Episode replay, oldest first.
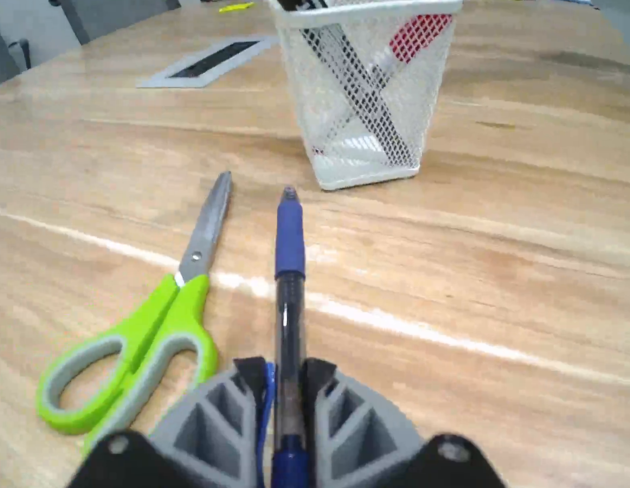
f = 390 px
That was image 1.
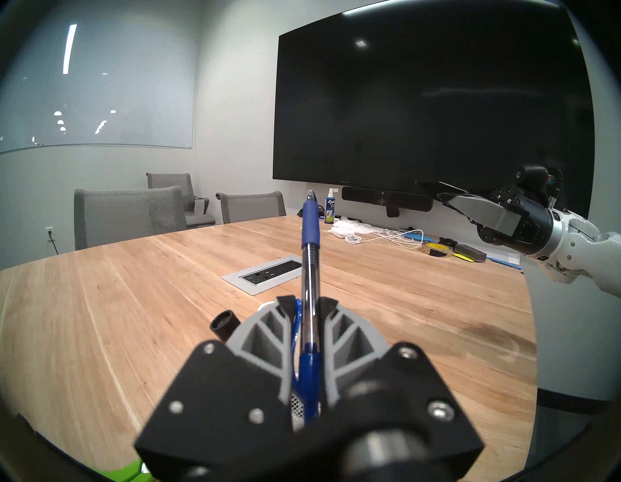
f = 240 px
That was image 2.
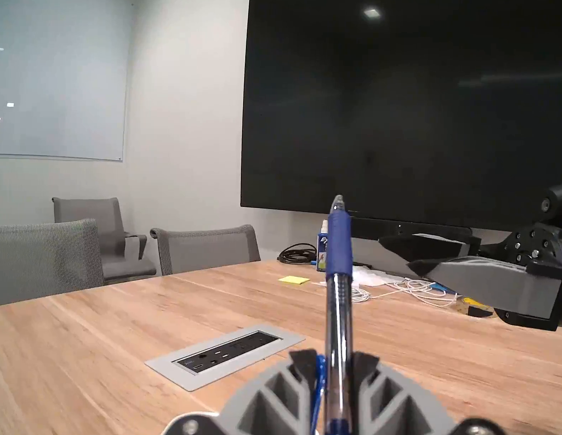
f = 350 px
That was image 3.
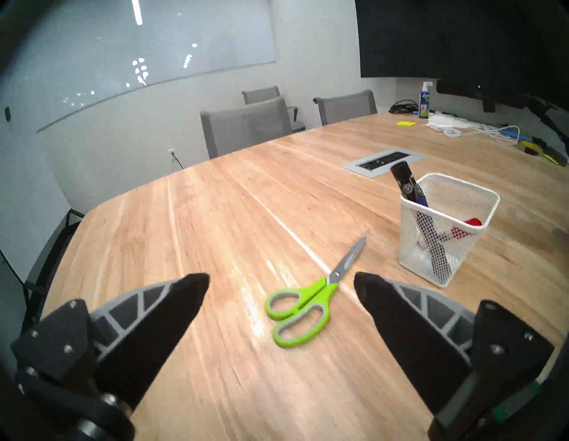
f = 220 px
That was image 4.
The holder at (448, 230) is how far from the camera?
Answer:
Roughly 20.3cm.
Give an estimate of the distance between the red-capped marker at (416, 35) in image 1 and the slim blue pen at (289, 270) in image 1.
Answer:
Roughly 14.4cm.
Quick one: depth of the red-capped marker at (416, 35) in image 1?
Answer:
Roughly 20.0cm.
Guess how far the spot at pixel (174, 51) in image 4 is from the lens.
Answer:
Roughly 186.6cm.
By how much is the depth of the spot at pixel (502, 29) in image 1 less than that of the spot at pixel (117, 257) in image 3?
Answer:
191.1cm.
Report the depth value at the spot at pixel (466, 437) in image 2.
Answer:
Roughly 4.4cm.
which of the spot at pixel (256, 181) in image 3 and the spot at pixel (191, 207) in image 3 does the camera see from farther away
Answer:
The spot at pixel (191, 207) in image 3.
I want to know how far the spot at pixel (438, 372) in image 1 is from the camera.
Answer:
Roughly 15.6cm.
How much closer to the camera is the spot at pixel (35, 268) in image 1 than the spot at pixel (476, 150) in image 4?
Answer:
38.9cm.
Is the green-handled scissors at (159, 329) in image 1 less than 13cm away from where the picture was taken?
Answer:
No.
